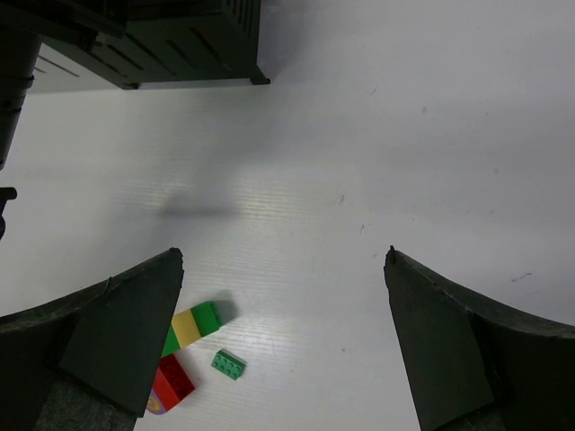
Q1. Is the red brick at (170, 382) at a distance of less than 60 cm from the tips of the gripper fingers?
A1. yes

Q2. How far are the fingers' ends from the small green brick at (227, 364), in centimeters? Just the number.
A2. 27.2

